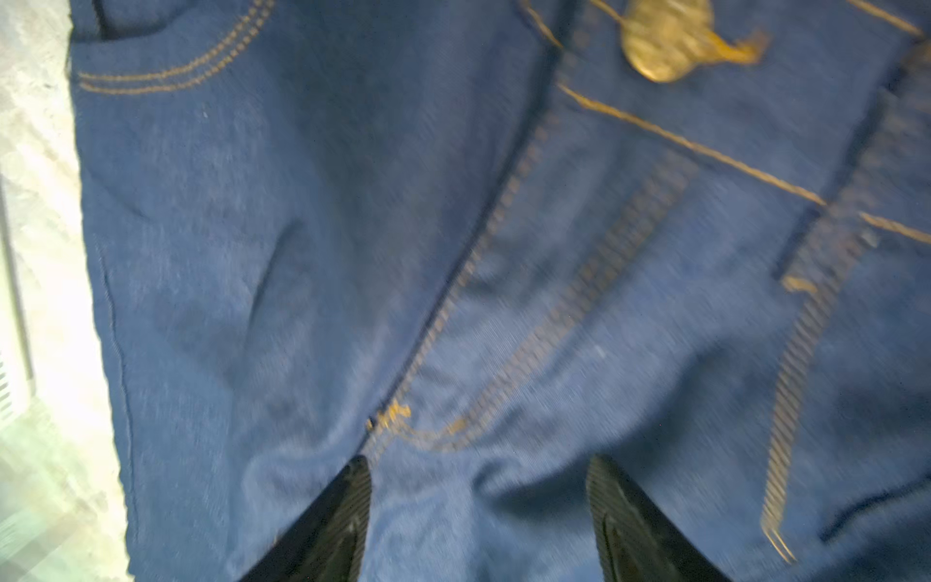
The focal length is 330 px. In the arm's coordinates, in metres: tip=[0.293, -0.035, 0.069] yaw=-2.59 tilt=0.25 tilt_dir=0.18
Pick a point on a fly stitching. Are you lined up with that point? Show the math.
Fly stitching: pixel (393, 417)
Going straight down, the gripper lands at: (500, 365)
Error right in the image: about -0.055 m
Error up in the image: about -0.040 m
Image right, in the arm's axes = (cos(yaw), sin(yaw)) = (cos(-2.59), sin(-2.59)) = (-0.852, -0.524)
Image up, in the arm's axes = (-sin(yaw), cos(yaw)) = (0.524, -0.852)
Move = error right * image right + error up * image up = -0.055 * (-0.852, -0.524) + (-0.040) * (0.524, -0.852) = (0.026, 0.063) m
New position = tip + move = (0.293, -0.035) + (0.026, 0.063) = (0.319, 0.028) m
Length of the move = sqrt(0.026^2 + 0.063^2) = 0.068 m
Lined up (within 0.02 m)? 0.068 >= 0.02, so no
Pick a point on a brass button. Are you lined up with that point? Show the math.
Brass button: pixel (666, 35)
Going straight down, the gripper lands at: (500, 365)
Error right in the image: about 0.042 m
Error up in the image: about 0.110 m
Image right, in the arm's axes = (cos(yaw), sin(yaw)) = (cos(-2.59), sin(-2.59)) = (-0.852, -0.524)
Image up, in the arm's axes = (-sin(yaw), cos(yaw)) = (0.524, -0.852)
Move = error right * image right + error up * image up = 0.042 * (-0.852, -0.524) + 0.110 * (0.524, -0.852) = (0.022, -0.116) m
New position = tip + move = (0.293, -0.035) + (0.022, -0.116) = (0.315, -0.151) m
Length of the move = sqrt(0.022^2 + (-0.116)^2) = 0.118 m
Lined up (within 0.02 m)? 0.118 >= 0.02, so no
